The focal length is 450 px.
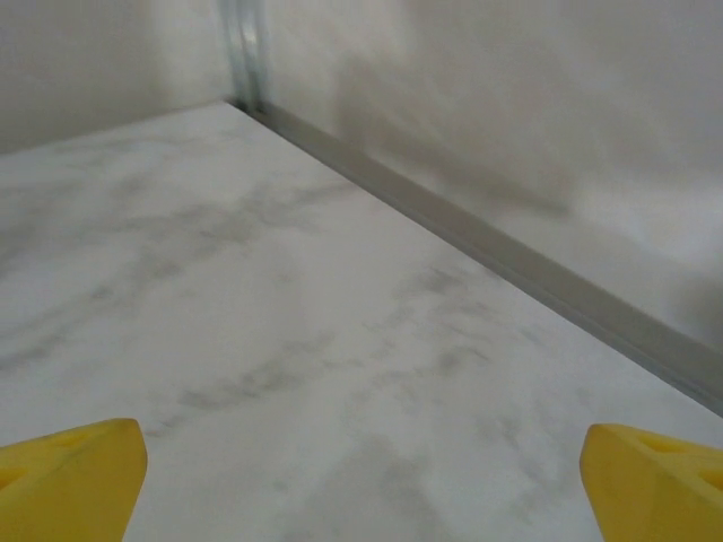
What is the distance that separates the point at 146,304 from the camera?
0.813 ft

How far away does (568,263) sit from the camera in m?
0.292

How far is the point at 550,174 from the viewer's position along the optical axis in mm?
278

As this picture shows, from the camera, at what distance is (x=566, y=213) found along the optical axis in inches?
11.03

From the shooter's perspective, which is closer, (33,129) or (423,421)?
(423,421)

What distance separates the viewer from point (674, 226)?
0.234m

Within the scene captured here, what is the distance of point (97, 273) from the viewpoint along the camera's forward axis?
266mm

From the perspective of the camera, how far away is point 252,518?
6.42 inches

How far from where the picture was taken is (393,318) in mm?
241

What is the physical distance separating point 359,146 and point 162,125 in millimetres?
198

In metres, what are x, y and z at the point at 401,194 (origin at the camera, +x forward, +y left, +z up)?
(0.395, -0.036, 0.071)

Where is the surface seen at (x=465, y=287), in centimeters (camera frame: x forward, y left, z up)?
(26.0, -6.1, -0.7)

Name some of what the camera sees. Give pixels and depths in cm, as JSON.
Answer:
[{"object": "rail", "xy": [475, 243], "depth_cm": 34.6}]

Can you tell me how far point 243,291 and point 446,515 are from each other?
0.157 metres

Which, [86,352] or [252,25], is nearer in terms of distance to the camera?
[86,352]

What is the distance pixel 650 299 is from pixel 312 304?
197 mm

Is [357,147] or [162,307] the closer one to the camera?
[162,307]

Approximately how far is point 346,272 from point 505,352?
102 millimetres
